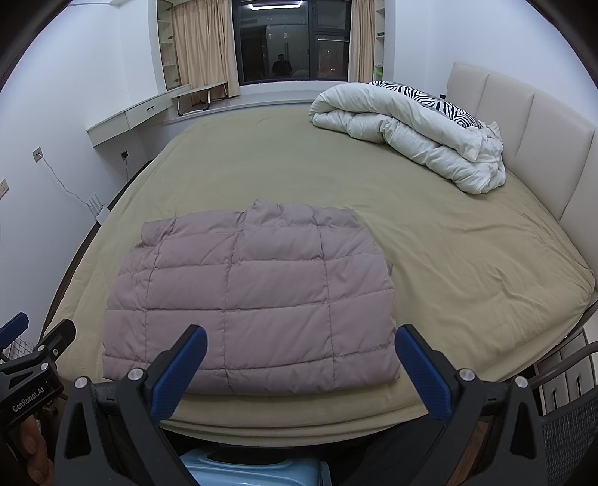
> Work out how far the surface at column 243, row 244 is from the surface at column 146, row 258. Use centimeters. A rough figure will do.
18 centimeters
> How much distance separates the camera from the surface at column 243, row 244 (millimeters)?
336 millimeters
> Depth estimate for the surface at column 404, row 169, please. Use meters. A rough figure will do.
0.70 meters
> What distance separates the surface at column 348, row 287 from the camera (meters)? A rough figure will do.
0.31 meters
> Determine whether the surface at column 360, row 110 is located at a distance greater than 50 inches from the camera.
no
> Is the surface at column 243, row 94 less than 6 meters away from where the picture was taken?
yes
